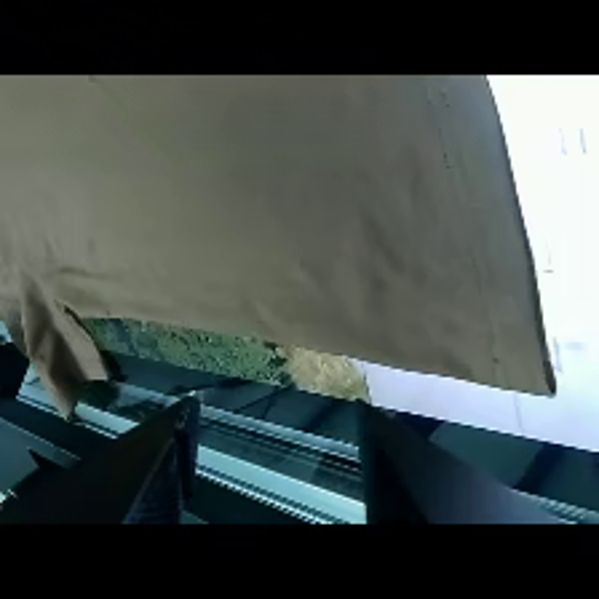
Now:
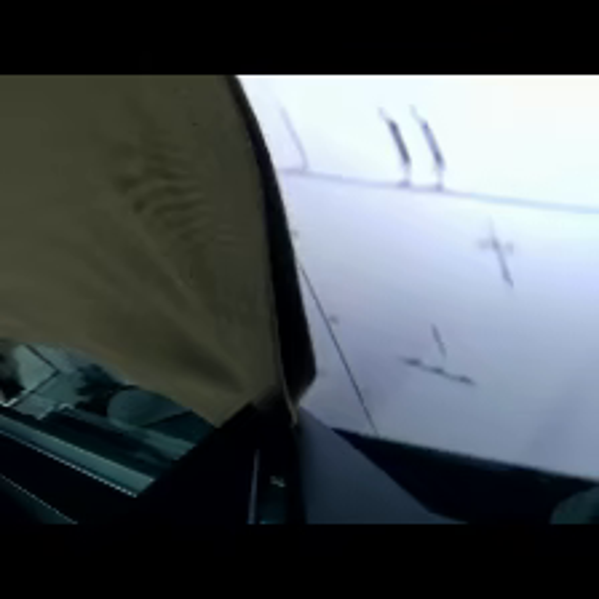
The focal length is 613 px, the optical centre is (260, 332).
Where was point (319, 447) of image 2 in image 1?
on the gripper
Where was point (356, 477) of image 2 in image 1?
on the gripper
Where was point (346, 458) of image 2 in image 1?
on the gripper
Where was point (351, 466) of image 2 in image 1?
on the gripper
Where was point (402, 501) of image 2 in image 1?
on the gripper
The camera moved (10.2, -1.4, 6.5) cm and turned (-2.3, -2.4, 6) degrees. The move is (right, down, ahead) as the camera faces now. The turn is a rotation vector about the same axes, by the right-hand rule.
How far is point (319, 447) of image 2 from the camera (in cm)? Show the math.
Same point in image 1: it moves with the camera, so can't triangulate
Depth ≈ 12.9 cm
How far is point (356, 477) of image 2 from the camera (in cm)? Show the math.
Same point in image 1: it moves with the camera, so can't triangulate
Depth ≈ 11.5 cm
